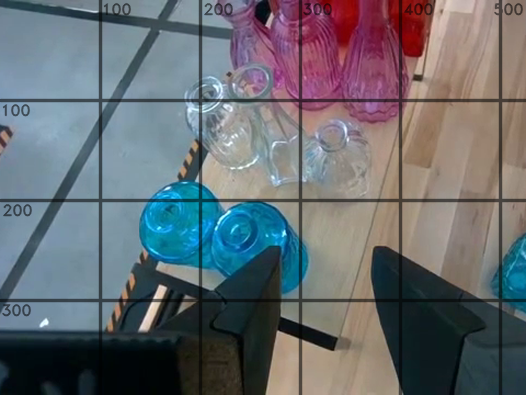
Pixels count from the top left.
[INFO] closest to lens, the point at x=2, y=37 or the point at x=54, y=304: The point at x=54, y=304.
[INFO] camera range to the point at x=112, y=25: 223 cm.
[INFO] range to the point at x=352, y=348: 42 cm.
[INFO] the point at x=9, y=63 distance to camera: 236 cm.
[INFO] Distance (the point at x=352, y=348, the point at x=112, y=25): 240 cm.
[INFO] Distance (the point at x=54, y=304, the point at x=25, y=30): 188 cm.
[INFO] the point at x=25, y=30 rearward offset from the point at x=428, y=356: 238 cm.
